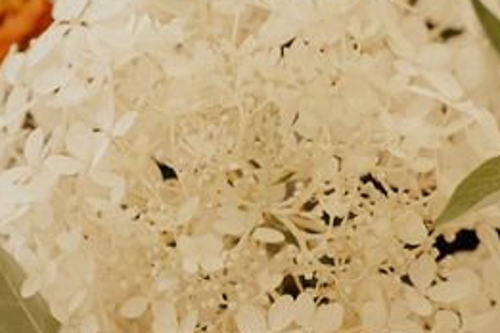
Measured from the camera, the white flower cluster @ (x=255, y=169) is 87 centimetres away.
